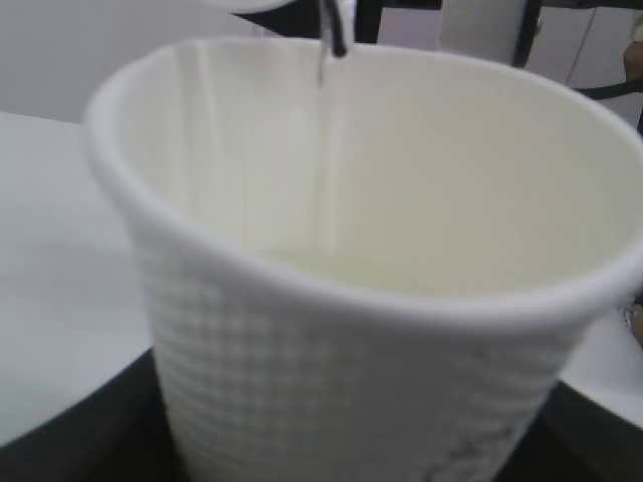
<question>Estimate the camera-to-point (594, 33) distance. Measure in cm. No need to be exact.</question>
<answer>87 cm.</answer>
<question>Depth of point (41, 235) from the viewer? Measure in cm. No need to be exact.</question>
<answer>33 cm.</answer>
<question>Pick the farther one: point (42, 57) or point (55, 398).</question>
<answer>Point (42, 57).</answer>
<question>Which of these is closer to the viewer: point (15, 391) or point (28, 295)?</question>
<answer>Point (15, 391).</answer>
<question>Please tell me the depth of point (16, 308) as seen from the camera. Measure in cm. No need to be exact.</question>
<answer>27 cm.</answer>
